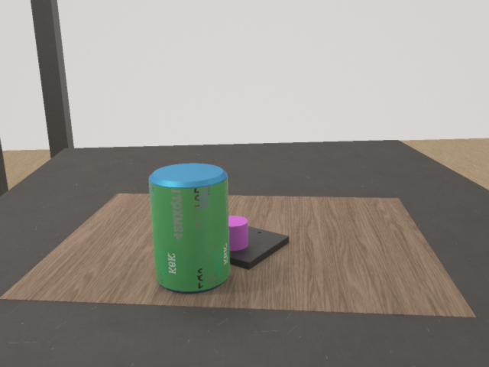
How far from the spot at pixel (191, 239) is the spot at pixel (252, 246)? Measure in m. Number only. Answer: 0.118
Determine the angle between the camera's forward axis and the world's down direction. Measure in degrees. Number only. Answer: 73
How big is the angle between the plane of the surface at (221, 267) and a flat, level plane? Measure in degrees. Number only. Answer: 90
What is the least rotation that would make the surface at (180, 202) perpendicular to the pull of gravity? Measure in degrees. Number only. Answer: 90
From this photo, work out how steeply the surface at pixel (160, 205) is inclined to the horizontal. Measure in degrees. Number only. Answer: 90
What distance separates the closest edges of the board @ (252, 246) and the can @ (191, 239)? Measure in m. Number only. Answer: 0.007
